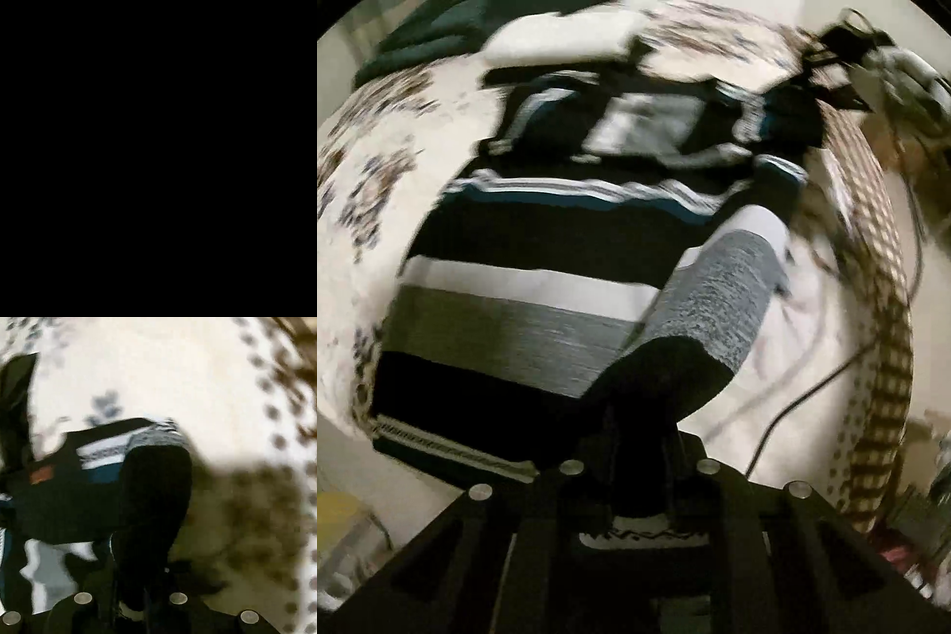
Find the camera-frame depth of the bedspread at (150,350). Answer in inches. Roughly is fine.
Around 7 inches
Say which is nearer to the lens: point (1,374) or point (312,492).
Point (312,492)
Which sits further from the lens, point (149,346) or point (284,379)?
Point (149,346)
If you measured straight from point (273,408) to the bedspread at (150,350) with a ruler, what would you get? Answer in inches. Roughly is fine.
Around 4 inches
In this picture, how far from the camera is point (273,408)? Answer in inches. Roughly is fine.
Around 5 inches
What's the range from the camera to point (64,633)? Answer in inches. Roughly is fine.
Around 2 inches
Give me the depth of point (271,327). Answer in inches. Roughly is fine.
Around 5 inches
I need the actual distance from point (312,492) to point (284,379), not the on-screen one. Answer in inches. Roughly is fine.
Around 3 inches
